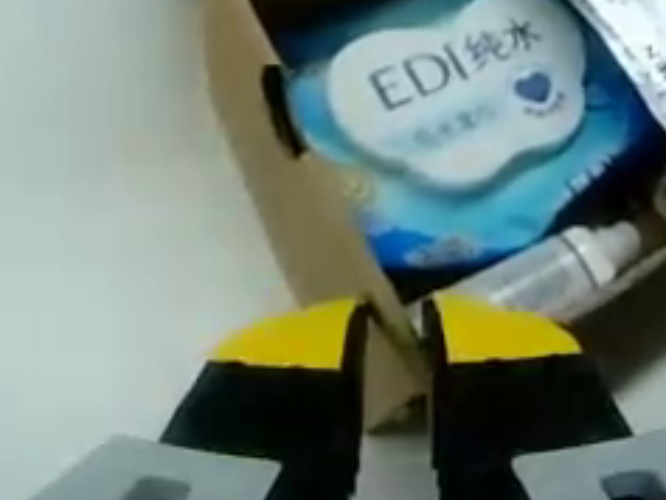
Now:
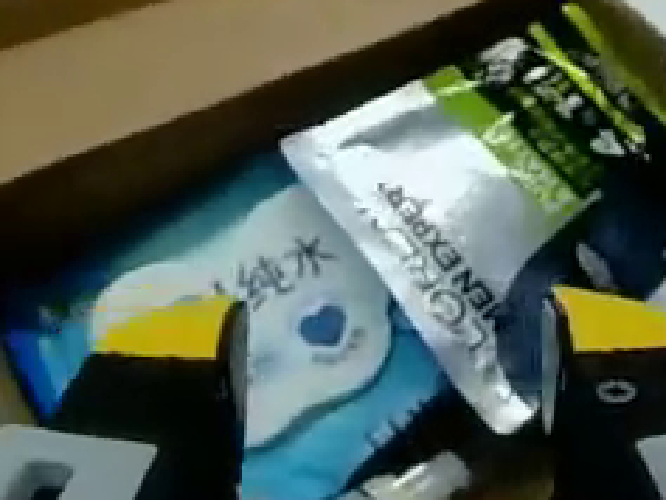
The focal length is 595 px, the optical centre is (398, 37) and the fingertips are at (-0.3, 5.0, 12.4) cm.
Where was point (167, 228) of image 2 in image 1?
[403, 4]
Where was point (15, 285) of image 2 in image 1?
[276, 28]
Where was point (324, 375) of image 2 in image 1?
[533, 125]
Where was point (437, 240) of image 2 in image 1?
[630, 20]
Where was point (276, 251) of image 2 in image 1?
[495, 28]
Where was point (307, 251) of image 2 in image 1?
[520, 30]
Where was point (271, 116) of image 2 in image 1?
out of view
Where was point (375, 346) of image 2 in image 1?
[573, 109]
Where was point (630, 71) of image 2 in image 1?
out of view
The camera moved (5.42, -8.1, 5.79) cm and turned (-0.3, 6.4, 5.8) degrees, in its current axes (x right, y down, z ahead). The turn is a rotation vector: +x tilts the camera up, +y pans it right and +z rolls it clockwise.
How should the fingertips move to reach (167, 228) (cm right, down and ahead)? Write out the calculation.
In image 1: (403, 4)
Lens distortion: too large to triangulate
Depth by eye ~ 18.9 cm
Right of the camera ~ -8.1 cm
Down from the camera ~ 6.7 cm
From the fingertips = (right, down, depth) - fingertips = (-8.1, 6.7, 18.9) - (-0.3, 5.0, 12.4) = (-7.8, 1.7, 6.5) cm
Between the fingers? no
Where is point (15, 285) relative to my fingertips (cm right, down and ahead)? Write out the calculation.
In image 1: (276, 28)
Lens distortion: too large to triangulate
Depth by eye ~ 16.3 cm
Right of the camera ~ -13.4 cm
Down from the camera ~ 8.7 cm
From the fingertips = (right, down, depth) - fingertips = (-13.4, 8.7, 16.3) - (-0.3, 5.0, 12.4) = (-13.1, 3.7, 3.9) cm
Between the fingers? no
